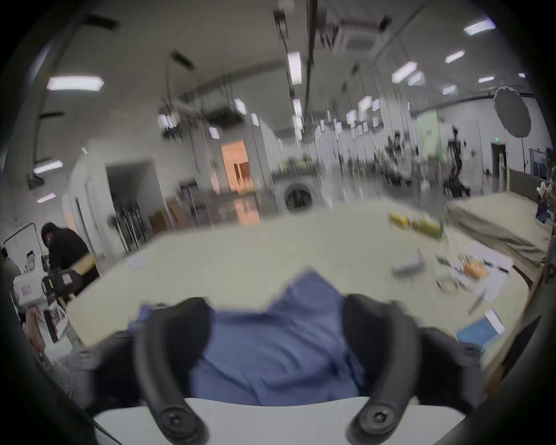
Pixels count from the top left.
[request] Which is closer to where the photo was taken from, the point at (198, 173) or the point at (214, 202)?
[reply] the point at (214, 202)
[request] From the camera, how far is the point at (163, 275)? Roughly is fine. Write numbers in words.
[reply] sixty-four centimetres
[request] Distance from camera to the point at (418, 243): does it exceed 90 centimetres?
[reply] no
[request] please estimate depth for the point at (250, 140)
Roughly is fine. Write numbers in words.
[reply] six hundred thirty-eight centimetres
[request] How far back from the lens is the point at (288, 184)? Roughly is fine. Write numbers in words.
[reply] two hundred four centimetres
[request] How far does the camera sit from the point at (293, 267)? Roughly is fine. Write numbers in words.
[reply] fifty-six centimetres
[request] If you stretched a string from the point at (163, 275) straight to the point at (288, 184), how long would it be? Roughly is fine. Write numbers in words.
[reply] one hundred seventy-two centimetres
